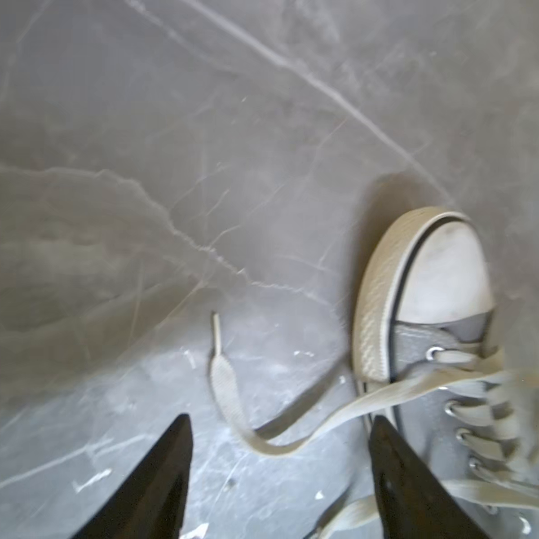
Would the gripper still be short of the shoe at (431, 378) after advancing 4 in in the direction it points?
No.
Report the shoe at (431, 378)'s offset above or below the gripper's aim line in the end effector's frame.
1.3 in down.
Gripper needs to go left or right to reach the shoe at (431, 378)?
right
